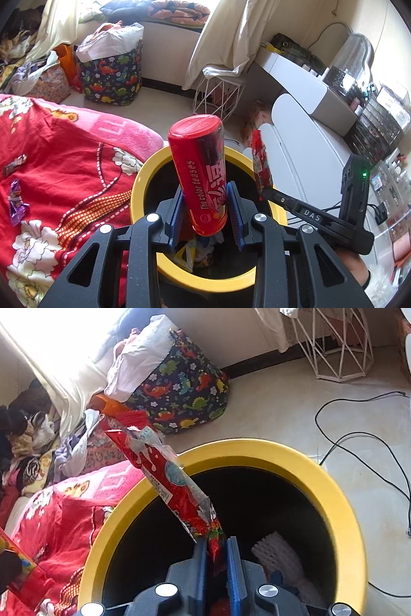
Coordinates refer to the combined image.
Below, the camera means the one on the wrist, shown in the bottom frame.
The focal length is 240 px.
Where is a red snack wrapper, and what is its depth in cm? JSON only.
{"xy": [167, 478], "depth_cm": 12.5}
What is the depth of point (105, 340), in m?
1.36
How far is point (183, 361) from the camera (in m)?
1.06
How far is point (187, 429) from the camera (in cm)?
137.8
